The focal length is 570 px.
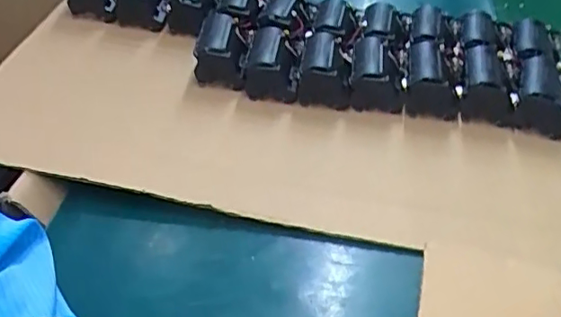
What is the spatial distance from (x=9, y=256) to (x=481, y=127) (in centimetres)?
37.7

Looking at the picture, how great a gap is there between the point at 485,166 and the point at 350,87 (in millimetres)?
129

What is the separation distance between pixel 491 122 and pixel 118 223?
0.319 m

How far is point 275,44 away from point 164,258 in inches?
7.82

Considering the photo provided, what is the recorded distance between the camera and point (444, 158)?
466mm

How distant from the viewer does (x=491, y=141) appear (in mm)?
485

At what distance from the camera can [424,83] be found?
1.556 ft

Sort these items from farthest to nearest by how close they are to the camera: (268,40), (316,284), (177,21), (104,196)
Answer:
(177,21)
(268,40)
(104,196)
(316,284)

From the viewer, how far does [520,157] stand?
46.9 centimetres

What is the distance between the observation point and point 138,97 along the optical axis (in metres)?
0.546

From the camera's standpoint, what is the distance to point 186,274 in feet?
1.313

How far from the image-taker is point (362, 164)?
492 mm

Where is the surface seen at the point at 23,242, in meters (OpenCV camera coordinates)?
(-0.150, 0.049, 0.333)

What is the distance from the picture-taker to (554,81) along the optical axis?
478mm

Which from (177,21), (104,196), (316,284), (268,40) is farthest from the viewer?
(177,21)

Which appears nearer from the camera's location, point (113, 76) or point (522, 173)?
point (522, 173)

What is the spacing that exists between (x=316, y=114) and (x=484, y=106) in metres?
0.142

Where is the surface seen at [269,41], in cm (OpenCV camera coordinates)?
(-0.9, -9.8, 48.3)

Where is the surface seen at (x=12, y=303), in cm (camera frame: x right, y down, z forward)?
(-14.3, 7.7, 30.5)

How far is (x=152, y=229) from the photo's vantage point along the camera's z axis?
0.424 m

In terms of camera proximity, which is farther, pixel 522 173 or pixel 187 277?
pixel 522 173

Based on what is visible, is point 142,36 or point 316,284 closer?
point 316,284

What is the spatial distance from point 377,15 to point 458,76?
0.094 meters
